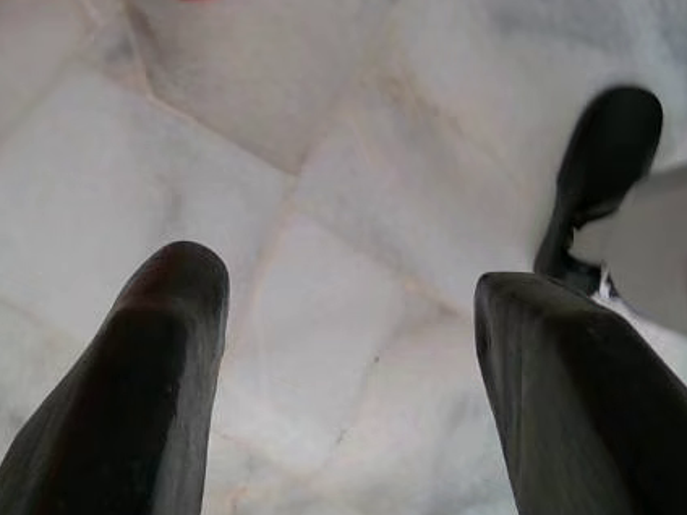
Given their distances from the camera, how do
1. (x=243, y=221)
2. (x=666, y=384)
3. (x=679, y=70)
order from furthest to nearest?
1. (x=243, y=221)
2. (x=679, y=70)
3. (x=666, y=384)

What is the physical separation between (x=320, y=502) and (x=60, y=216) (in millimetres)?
416

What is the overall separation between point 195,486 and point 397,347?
58.8 centimetres

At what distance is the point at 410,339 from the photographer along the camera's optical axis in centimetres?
65.8

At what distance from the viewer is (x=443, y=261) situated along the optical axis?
63.9 centimetres

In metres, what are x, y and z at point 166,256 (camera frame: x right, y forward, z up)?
(-0.026, 0.094, 0.000)

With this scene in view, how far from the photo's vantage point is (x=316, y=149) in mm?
635

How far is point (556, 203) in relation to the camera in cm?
59.9

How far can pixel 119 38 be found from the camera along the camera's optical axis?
63.9 cm

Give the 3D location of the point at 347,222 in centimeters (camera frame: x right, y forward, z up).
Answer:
(0.3, 64.5, 3.4)

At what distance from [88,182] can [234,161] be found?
0.16m

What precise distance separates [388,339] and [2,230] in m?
0.44

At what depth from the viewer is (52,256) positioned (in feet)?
2.30

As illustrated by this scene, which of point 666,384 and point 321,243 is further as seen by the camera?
point 321,243

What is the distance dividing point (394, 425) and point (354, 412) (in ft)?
0.14

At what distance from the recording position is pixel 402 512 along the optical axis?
699 millimetres

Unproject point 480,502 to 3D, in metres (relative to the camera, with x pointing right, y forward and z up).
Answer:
(0.139, 0.683, -0.250)

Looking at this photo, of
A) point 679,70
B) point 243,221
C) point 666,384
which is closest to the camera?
point 666,384

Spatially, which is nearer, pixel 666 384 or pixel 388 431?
pixel 666 384

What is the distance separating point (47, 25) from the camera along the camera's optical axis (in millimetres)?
648

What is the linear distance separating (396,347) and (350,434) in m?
0.11

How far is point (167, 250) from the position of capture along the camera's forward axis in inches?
3.76

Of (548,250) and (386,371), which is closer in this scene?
(548,250)
